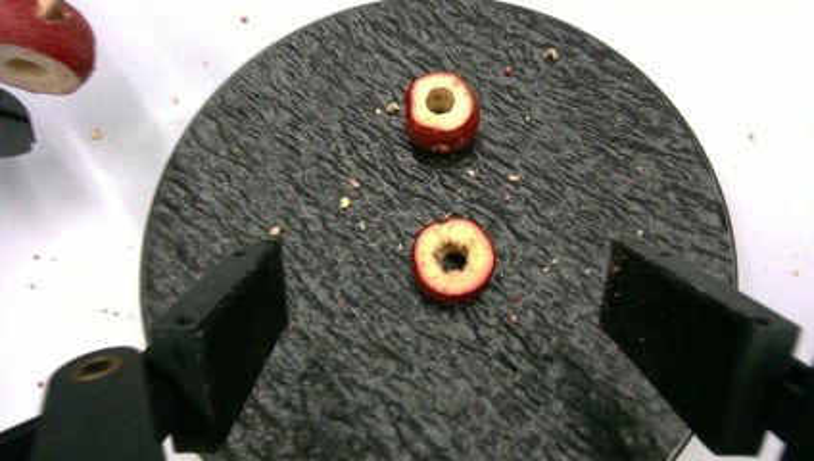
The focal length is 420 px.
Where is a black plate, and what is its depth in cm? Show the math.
Location: (406, 379)
Opposite edges: (148, 229), (728, 229)
Span in pixels = 728 - 148 = 580 px
Actual span ~ 20.7 cm
Depth = focal length * actual span / span in pixels = 420 * 20.7 / 580 = 15.0 cm
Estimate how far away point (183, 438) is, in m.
0.066
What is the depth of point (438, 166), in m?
0.170
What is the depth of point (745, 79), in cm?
18.2
